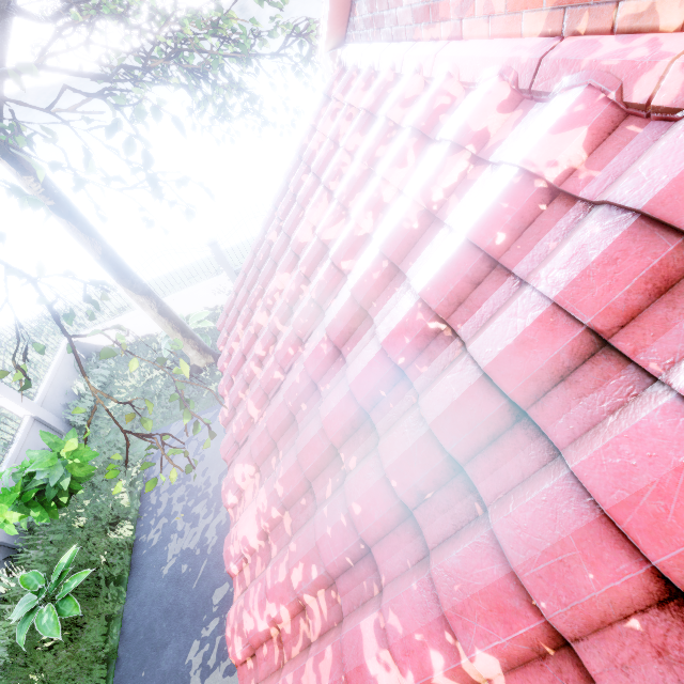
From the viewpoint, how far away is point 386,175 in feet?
9.04

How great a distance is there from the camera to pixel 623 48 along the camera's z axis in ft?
4.81

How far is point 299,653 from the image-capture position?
90.4 inches

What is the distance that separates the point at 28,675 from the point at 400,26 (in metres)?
11.4

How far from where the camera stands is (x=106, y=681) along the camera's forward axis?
19.5ft

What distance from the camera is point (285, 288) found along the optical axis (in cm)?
397

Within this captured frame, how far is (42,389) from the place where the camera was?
1047cm

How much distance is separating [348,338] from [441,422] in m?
1.20

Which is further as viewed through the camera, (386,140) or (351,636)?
(386,140)

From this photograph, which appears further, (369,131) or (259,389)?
(259,389)

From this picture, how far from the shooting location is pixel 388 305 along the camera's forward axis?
245 centimetres

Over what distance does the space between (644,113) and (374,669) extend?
2792 mm

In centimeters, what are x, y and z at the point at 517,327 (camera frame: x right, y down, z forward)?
(78, -6, 151)

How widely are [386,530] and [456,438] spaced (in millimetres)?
728

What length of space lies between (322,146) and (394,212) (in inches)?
97.0

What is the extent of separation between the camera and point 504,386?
58.9 inches

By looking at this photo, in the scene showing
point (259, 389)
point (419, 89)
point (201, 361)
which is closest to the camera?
point (419, 89)

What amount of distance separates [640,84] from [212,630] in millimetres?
8402

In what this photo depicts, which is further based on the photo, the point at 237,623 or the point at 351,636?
the point at 237,623

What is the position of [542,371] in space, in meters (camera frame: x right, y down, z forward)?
(0.83, 0.12, 1.41)

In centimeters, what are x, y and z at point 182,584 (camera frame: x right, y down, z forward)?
(-311, 472, 666)

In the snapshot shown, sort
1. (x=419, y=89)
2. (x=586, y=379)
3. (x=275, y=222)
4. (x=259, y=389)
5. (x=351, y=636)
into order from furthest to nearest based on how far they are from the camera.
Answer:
(x=275, y=222)
(x=259, y=389)
(x=419, y=89)
(x=351, y=636)
(x=586, y=379)

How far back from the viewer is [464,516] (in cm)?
159
